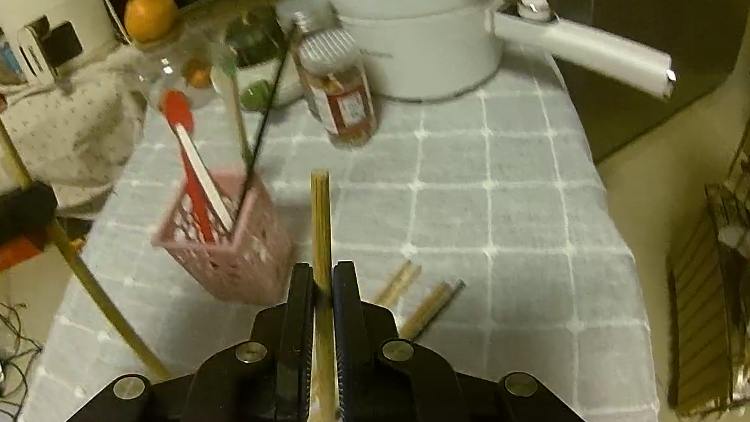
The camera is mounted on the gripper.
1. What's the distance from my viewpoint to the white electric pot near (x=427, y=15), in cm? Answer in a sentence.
The white electric pot near (x=427, y=15) lies at roughly 36.0 cm from the camera.
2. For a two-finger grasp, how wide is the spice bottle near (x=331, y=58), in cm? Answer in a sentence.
To grasp the spice bottle near (x=331, y=58), the gripper must open about 5.7 cm.
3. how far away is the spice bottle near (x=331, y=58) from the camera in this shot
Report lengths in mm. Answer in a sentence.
Looking through the camera, the spice bottle near (x=331, y=58) is about 358 mm away.
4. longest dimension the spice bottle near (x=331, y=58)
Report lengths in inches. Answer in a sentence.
The real-world length of the spice bottle near (x=331, y=58) comes to approximately 4.9 in.
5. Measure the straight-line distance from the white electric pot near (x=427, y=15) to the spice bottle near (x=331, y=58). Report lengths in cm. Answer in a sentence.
In the real scene, the white electric pot near (x=427, y=15) and the spice bottle near (x=331, y=58) are separated by 10.7 cm, point to point.
